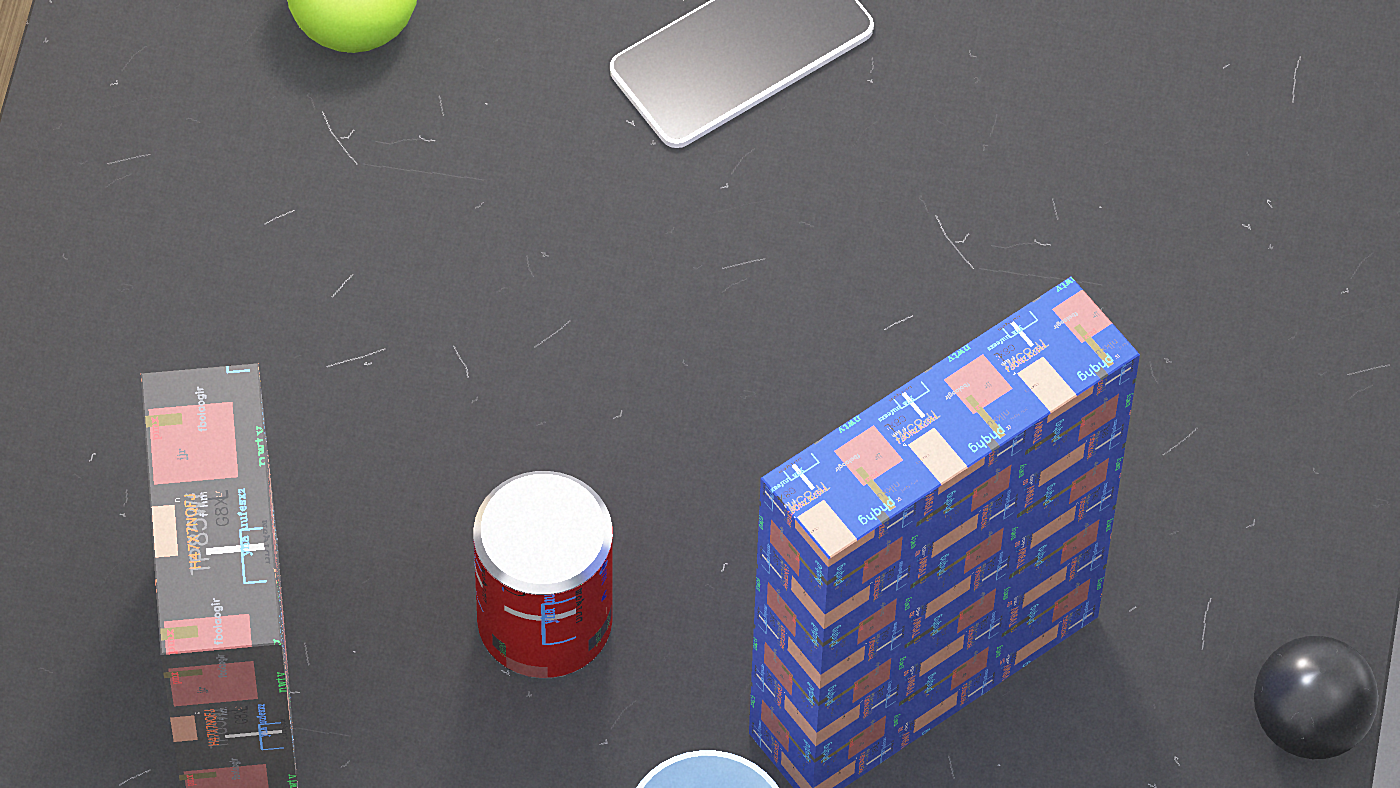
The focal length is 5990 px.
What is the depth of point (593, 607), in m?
3.208
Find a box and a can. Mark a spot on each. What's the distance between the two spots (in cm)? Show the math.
Box: pixel (938, 540), depth ~ 304.2 cm
Can: pixel (543, 574), depth ~ 316.9 cm
Gap across the image ~ 20.5 cm
Depth gap = 316.9 - 304.2 = 12.7 cm
Straight-line distance = sqrt(gap across the image**2 + depth gap**2) = sqrt(20.5**2 + 12.7**2) = 24.1 cm
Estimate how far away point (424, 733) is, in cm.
324.6
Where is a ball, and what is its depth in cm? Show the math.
Pixel: (1316, 697)
Opposite edges: (1254, 697), (1378, 697)
Size in pixels = 1378 - 1254 = 124 px
Physical size ~ 6.6 cm
Depth = focal length * physical size / size in pixels = 5990 * 6.6 / 124 = 318.8 cm
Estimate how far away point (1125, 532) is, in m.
3.310
